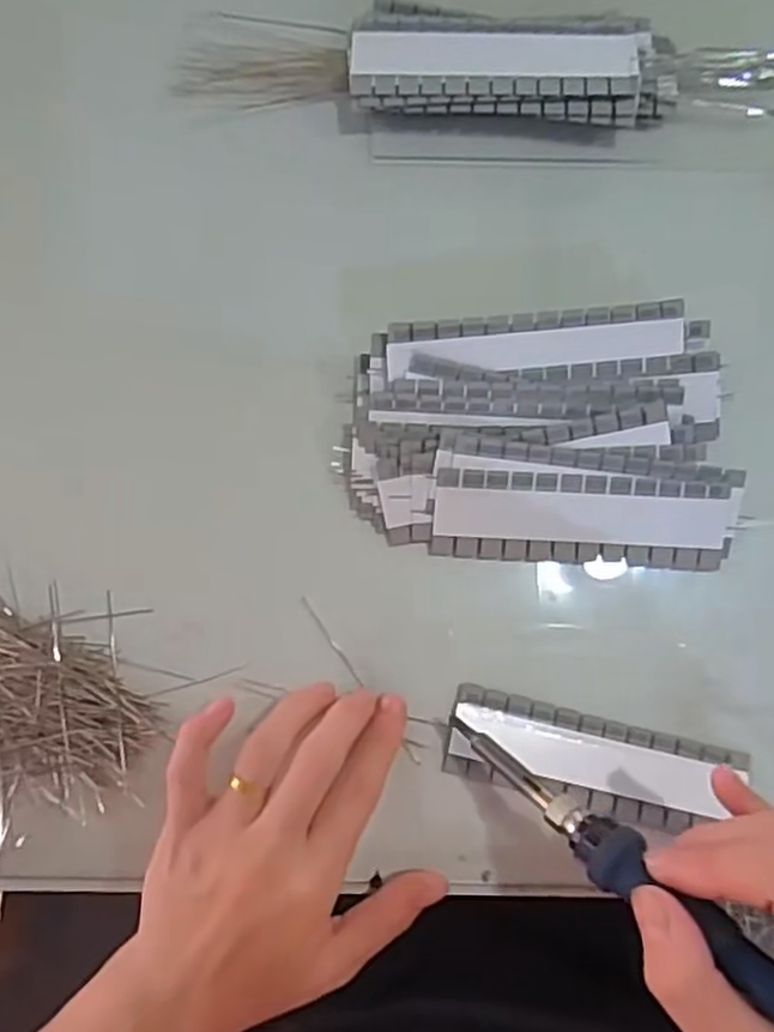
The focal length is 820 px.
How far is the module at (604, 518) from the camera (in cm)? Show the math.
Endpoints: (433, 515), (738, 520)
Real size ≈ 13.3 cm
Apparent size = √((738 - 433)² + (520 - 515)²) = 305 px
Distance from the camera = focal length · real size / apparent size = 820 · 13.3 / 305 = 35.8 cm
